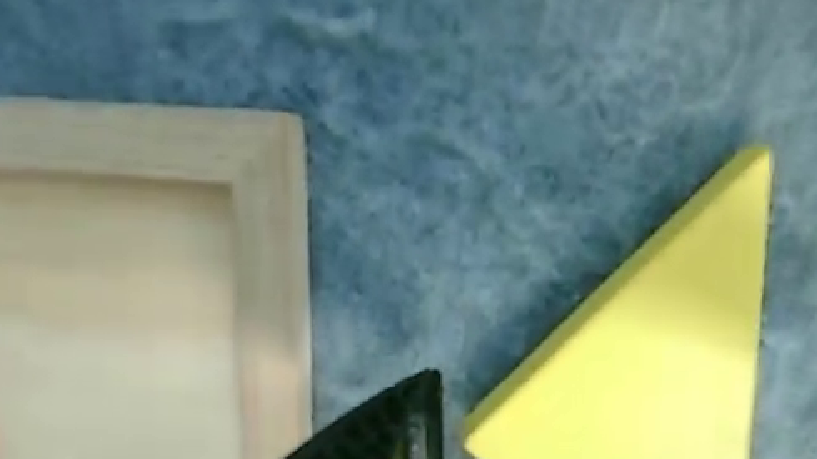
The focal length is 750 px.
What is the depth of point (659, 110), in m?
0.119
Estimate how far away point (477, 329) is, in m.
0.131
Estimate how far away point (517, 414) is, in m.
0.127
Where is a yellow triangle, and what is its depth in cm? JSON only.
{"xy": [649, 413], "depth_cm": 12.7}
